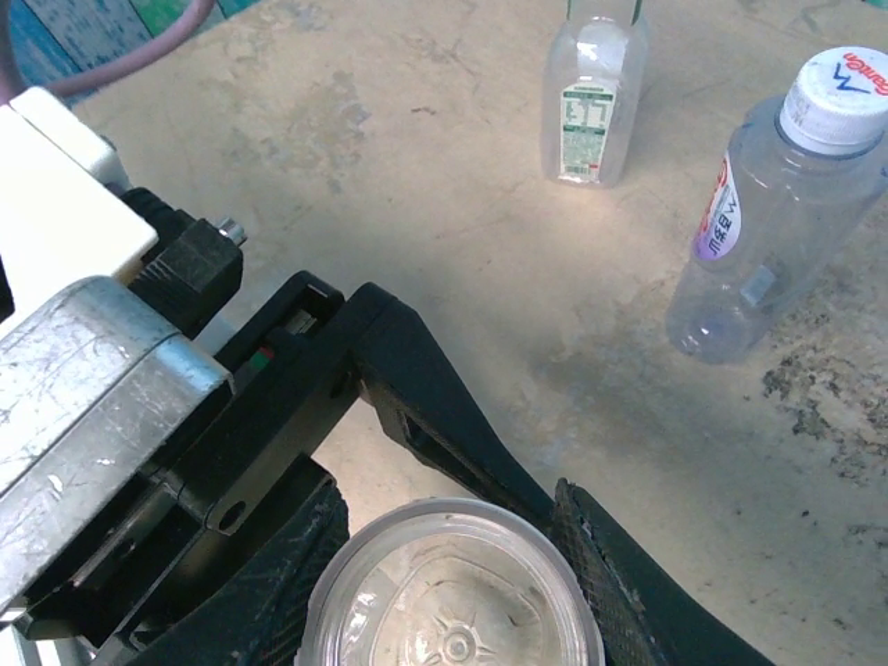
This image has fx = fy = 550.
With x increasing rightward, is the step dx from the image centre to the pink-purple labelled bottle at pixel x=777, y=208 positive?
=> Yes
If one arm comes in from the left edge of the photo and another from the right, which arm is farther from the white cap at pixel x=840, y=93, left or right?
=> Left
